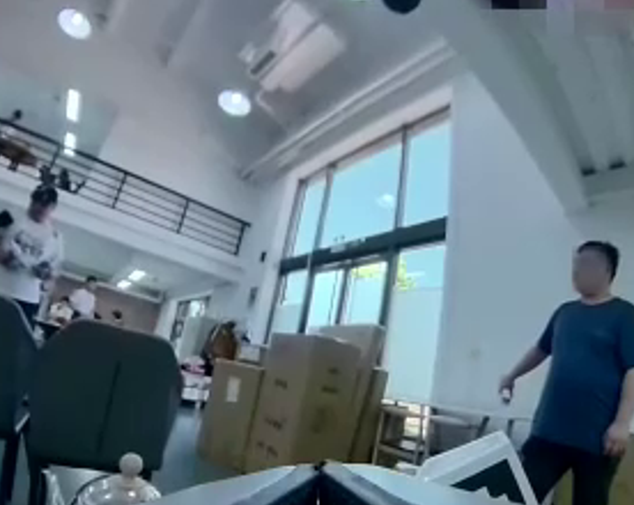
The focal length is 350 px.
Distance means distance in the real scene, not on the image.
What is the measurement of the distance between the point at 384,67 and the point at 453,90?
1044 millimetres

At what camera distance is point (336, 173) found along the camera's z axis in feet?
19.458

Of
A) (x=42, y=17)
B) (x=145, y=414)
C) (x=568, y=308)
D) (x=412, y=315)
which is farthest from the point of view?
(x=42, y=17)

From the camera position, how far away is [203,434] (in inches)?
90.23

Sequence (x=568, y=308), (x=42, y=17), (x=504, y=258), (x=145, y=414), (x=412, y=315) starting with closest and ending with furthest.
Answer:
(x=145, y=414)
(x=568, y=308)
(x=504, y=258)
(x=412, y=315)
(x=42, y=17)

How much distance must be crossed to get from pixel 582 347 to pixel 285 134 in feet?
18.944

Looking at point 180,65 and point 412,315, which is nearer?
point 412,315

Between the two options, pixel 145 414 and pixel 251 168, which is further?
pixel 251 168

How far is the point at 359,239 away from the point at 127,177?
13.500ft

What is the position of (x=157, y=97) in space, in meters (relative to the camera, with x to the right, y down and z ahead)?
(-2.954, -2.969, 5.977)

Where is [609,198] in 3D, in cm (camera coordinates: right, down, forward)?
(239.1, -49.7, 238.4)

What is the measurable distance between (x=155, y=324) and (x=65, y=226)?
249.4cm

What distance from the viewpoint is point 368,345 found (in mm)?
2587

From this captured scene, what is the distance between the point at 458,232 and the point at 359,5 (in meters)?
3.089

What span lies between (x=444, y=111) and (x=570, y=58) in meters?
3.016

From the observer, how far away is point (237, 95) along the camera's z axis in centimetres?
550.7

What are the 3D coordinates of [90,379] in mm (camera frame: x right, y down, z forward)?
(-592, 323, 767)

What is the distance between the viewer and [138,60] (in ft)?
18.769

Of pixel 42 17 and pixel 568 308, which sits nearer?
pixel 568 308

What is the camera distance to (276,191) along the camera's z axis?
20.764 feet

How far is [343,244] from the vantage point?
5.038 m

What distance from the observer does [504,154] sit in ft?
10.831

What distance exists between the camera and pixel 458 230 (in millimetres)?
3449
